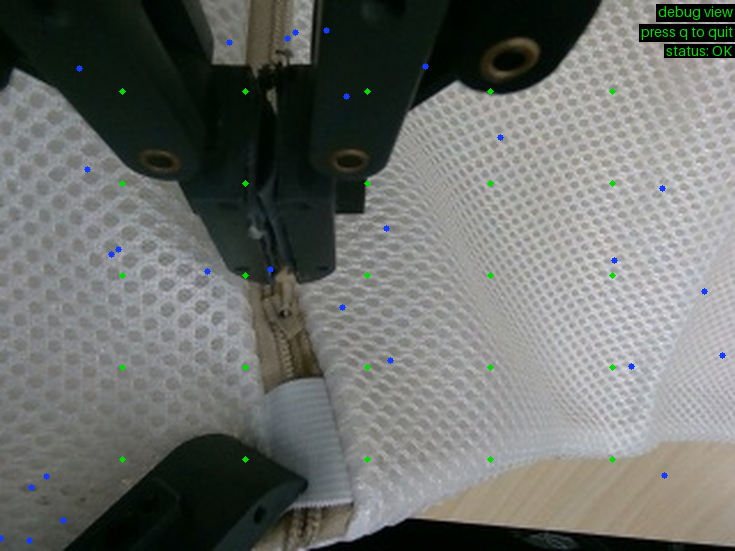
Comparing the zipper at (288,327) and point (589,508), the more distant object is point (589,508).
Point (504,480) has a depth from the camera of 28 centimeters.
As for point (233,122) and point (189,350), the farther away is point (189,350).
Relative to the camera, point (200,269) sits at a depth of 10 centimeters.
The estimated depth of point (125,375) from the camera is 11 centimeters.
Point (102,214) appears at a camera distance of 10 centimeters.
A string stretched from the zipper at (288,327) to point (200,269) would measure 2 centimeters.
